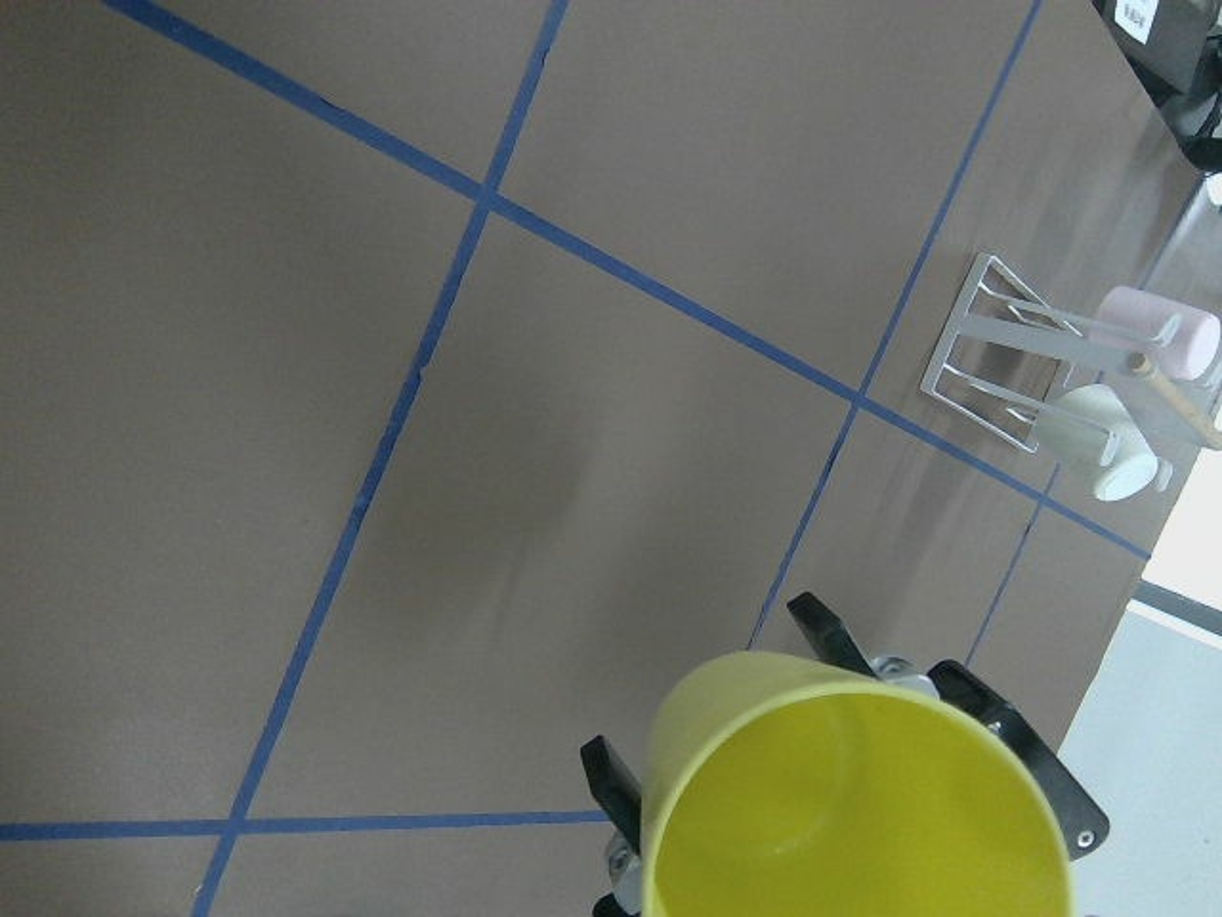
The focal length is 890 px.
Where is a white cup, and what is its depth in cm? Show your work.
Pixel: (1075, 440)
Edge pixels: (1061, 396), (1131, 493)
Span in the image = sqrt((1131 - 1061)^2 + (493 - 396)^2) = 120 px
True span ≈ 10.2 cm
Distance = focal length * true span / span in the image = 890 * 10.2 / 120 = 75.7 cm
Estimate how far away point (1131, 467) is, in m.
0.741
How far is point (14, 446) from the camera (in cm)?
39.7
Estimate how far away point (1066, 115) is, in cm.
80.1
